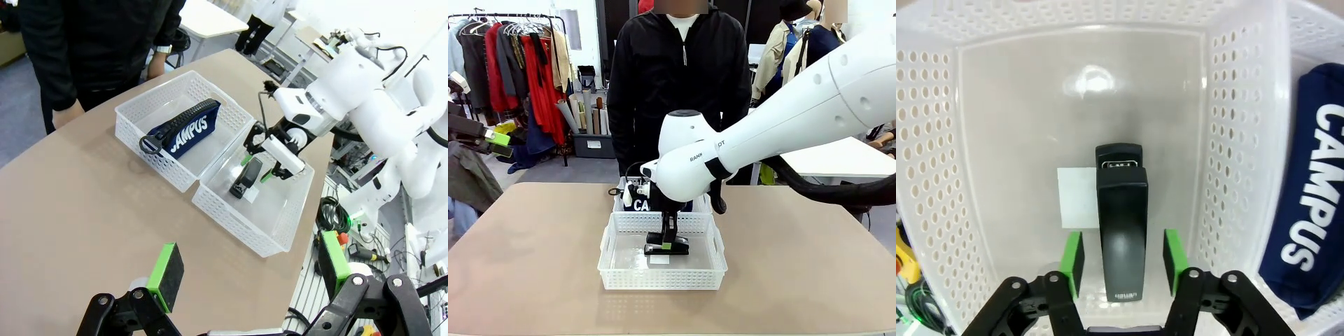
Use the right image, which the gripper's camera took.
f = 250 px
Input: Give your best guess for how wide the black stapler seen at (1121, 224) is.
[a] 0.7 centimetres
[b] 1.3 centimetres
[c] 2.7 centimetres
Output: c
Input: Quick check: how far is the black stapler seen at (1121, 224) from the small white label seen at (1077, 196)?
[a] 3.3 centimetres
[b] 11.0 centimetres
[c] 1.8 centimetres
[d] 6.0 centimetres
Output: d
